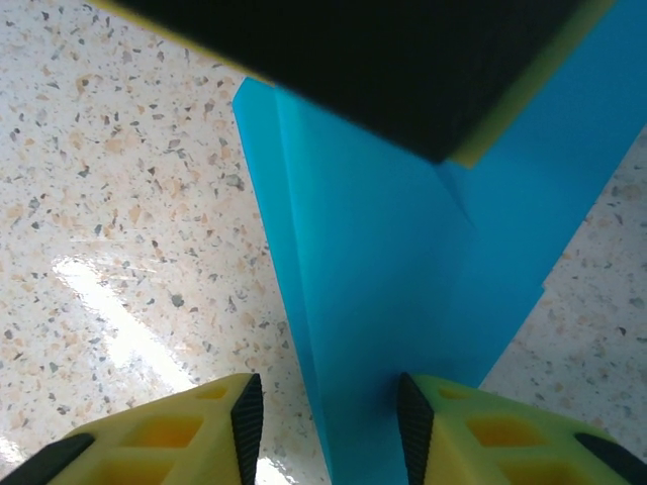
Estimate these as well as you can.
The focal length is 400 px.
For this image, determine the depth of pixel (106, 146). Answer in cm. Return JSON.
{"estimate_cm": 11.3}
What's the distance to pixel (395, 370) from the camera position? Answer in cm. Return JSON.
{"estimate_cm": 10.4}
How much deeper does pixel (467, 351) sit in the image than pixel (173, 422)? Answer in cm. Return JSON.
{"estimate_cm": 3.4}
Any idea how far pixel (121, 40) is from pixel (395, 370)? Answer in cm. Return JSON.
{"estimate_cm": 12.0}
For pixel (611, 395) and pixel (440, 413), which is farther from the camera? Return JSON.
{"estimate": "pixel (611, 395)"}
